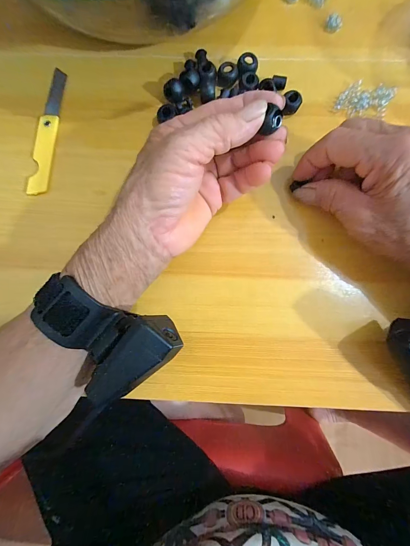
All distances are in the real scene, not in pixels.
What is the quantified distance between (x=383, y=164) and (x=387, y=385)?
0.168 meters

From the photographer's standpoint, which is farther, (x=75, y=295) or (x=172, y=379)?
(x=172, y=379)

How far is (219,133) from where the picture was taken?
15.6 cm

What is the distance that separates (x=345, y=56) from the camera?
0.241m

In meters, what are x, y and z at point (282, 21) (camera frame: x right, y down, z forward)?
(0.070, -0.226, 0.243)

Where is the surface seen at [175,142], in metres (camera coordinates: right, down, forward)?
(-0.016, -0.073, 0.150)

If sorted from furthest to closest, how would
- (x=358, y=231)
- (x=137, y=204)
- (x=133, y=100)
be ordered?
(x=133, y=100) > (x=358, y=231) > (x=137, y=204)

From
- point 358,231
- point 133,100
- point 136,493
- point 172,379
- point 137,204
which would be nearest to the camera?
point 137,204

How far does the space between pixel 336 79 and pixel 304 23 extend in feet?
0.198

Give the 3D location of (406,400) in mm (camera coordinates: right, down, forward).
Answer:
(156, 99, 209)

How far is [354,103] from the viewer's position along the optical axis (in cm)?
23.2

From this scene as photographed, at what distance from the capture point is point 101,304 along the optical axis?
0.564 feet

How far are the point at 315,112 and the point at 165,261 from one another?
18.9 cm

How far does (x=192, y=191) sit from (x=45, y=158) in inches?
6.07

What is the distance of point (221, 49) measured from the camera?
24.0 centimetres

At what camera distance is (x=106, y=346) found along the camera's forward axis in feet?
0.603

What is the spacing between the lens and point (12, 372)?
0.532 feet

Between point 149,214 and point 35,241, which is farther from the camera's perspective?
point 35,241

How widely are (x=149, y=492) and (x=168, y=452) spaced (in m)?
0.046

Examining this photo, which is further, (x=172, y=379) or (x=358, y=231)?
(x=172, y=379)

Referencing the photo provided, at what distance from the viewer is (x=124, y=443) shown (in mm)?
338

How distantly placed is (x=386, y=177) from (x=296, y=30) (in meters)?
0.184

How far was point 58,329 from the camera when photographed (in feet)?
0.528
